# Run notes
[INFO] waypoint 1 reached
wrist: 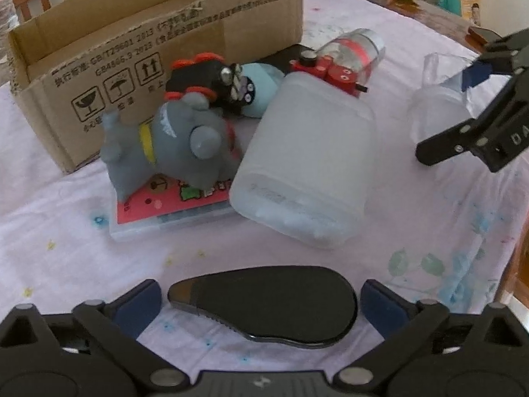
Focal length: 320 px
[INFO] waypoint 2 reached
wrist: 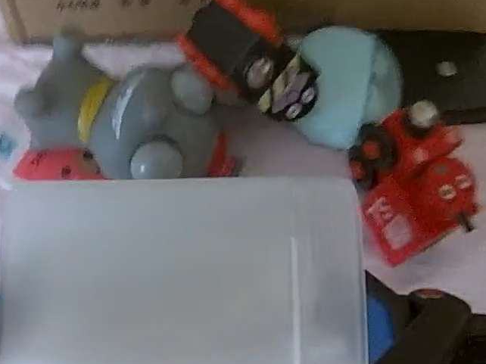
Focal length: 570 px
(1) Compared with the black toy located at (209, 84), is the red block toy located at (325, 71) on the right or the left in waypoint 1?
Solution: right
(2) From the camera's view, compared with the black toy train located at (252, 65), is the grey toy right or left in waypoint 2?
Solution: left
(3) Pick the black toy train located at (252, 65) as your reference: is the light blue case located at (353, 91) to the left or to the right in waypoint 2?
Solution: right
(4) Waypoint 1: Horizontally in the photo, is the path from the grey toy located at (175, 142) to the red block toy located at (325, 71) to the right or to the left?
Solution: right
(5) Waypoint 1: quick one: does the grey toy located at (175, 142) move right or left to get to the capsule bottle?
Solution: right
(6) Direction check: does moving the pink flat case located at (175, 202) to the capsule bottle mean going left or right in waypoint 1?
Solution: right
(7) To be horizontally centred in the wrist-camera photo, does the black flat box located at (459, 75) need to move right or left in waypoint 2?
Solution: left
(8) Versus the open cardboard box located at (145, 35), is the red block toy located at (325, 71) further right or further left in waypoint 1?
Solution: right
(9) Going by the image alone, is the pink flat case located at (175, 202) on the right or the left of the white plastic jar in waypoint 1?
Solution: left
